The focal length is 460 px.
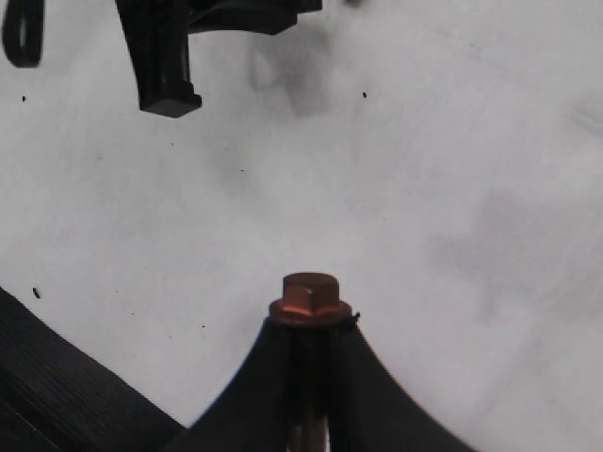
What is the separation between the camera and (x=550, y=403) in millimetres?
290

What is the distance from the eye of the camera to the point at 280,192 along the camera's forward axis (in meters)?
0.309

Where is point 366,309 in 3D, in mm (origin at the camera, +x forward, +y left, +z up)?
(302, -38, -68)

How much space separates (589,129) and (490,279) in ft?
0.366

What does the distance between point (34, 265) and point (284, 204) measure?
0.594 ft

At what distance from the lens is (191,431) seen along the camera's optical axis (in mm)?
70

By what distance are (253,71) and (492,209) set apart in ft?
0.593

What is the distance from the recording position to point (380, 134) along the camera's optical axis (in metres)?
0.304

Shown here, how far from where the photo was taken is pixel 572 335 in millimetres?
290

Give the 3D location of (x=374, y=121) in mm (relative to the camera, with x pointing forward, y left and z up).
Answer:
(304, -43, 56)

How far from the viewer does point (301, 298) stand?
0.103 m

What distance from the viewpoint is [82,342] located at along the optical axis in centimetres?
32.1

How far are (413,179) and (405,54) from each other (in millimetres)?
82

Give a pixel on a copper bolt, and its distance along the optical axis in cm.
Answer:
(309, 297), 10.1 cm

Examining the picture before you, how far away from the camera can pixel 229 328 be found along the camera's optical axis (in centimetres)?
31.1
